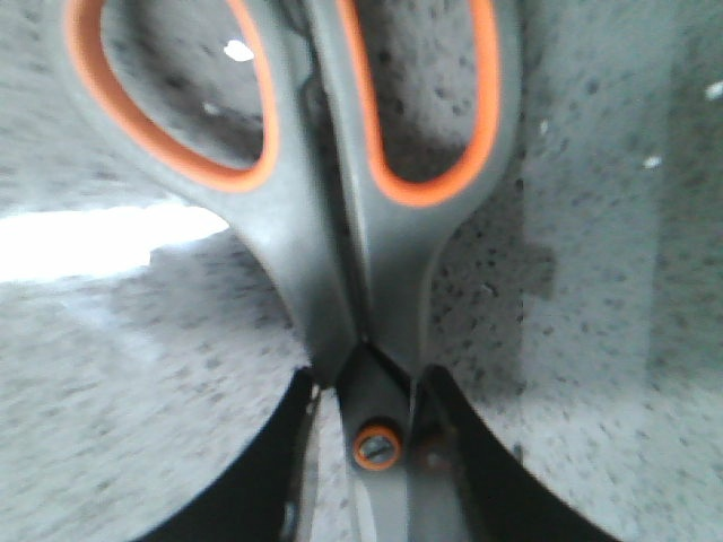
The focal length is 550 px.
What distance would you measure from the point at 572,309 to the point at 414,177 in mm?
51

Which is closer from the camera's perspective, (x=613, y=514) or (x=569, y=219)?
(x=569, y=219)

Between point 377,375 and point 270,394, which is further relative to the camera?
point 270,394

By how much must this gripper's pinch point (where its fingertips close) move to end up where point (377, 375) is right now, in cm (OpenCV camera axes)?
(0.2, -0.9, -0.7)

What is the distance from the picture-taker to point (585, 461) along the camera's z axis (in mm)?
148

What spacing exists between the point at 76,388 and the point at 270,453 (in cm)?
7.9

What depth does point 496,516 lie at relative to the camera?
6.8 cm

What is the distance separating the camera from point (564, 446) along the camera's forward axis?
0.146 metres

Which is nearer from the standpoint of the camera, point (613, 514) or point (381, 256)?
point (381, 256)

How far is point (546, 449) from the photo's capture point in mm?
146

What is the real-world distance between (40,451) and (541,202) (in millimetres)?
139

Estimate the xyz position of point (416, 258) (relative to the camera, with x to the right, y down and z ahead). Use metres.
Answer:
(0.010, 0.000, 0.107)

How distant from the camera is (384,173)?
0.102 metres

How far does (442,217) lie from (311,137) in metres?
0.029

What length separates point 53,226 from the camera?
0.124m

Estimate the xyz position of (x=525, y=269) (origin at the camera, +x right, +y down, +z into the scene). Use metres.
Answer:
(0.038, 0.002, 0.130)

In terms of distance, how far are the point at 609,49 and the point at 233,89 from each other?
0.078 meters

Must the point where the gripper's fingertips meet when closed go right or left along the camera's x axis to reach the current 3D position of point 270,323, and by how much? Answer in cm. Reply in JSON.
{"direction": "left", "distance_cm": 2.4}

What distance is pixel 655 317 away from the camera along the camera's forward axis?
13.5cm

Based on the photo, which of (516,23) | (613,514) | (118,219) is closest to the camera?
(516,23)

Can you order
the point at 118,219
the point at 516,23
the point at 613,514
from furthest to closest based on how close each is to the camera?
the point at 613,514
the point at 118,219
the point at 516,23

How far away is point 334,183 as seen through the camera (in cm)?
11.2

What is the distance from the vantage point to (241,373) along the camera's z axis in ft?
0.451

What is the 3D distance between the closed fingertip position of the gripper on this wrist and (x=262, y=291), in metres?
0.037

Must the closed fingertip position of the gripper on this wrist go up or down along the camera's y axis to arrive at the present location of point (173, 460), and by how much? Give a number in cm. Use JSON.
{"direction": "down", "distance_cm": 2.0}

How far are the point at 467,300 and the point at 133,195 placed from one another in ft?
0.261

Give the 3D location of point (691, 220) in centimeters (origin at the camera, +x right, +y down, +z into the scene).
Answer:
(7.5, -0.9, 12.8)
